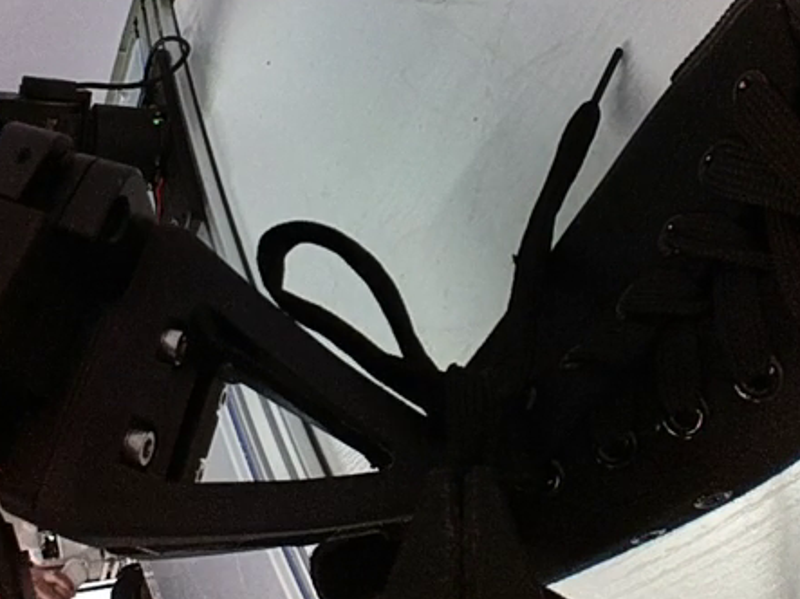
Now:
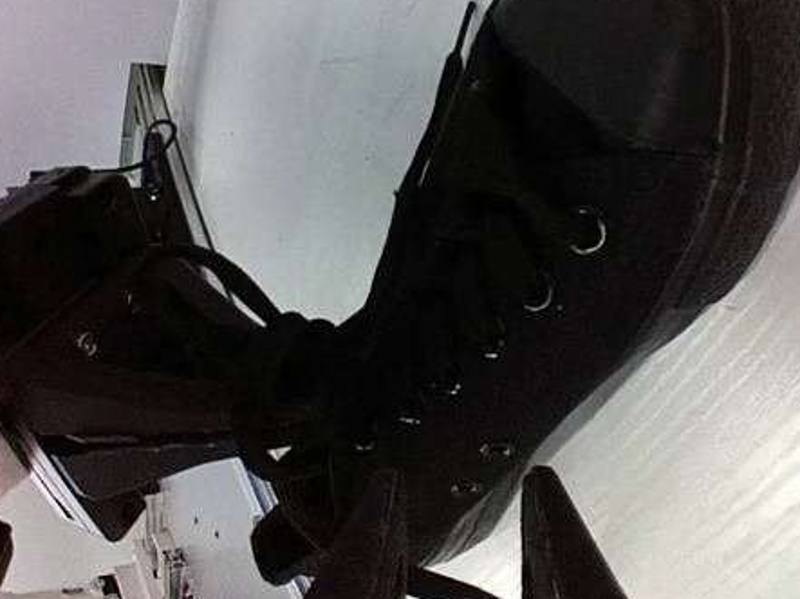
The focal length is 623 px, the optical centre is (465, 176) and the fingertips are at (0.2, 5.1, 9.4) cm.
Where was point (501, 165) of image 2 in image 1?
out of view
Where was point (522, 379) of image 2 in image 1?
[772, 424]
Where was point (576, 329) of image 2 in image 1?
out of view
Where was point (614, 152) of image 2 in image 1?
out of view
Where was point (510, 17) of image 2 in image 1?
out of view
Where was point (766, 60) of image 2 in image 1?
out of view
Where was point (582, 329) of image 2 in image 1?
out of view
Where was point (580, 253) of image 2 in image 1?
out of view
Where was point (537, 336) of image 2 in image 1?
out of view
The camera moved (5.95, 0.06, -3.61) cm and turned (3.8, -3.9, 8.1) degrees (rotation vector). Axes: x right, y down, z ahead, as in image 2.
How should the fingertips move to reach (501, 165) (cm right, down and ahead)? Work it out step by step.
Same point in image 1: out of view, so can't triangulate
Estimated depth ≈ 12.8 cm
Right of the camera = (x − centre x) × depth ÷ focal length = (501 − 465) × 12.8 ÷ 623 = 0.7 cm
Down from the camera = (y − centre y) × depth ÷ focal length = (165 − 176) × 12.8 ÷ 623 = -0.2 cm
Offset = (right, down, depth) − fingertips = (0.7, -0.2, 12.8) − (0.2, 5.1, 9.4) = (0.5, -5.3, 3.4) cm
Between the fingers? no
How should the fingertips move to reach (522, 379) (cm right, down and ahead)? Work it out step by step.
Same point in image 1: (772, 424)
Lens distortion: too large to triangulate
Estimated depth ≈ 12.8 cm
Right of the camera = (x − centre x) × depth ÷ focal length = (522 − 465) × 12.8 ÷ 623 = 1.2 cm
Down from the camera = (y − centre y) × depth ÷ focal length = (379 − 176) × 12.8 ÷ 623 = 4.2 cm
Offset = (right, down, depth) − fingertips = (1.2, 4.2, 12.8) − (0.2, 5.1, 9.4) = (1.0, -0.9, 3.4) cm
Between the fingers? no
